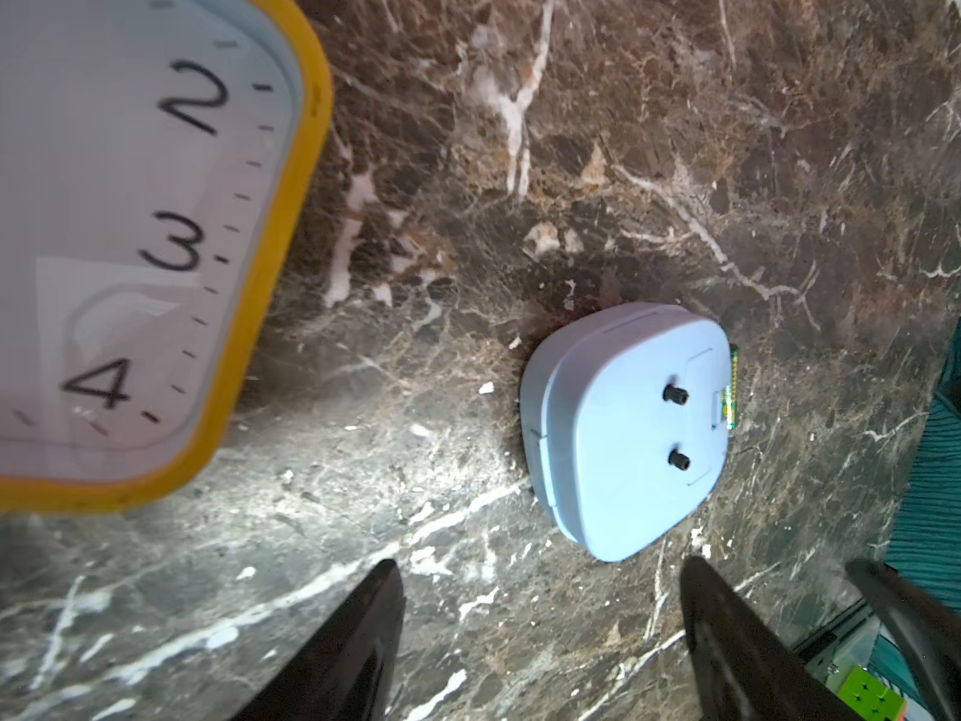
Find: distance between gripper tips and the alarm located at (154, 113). Estimated at 0.118 metres.
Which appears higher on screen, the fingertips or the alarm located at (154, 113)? In the frame, the alarm located at (154, 113) appears higher than the fingertips.
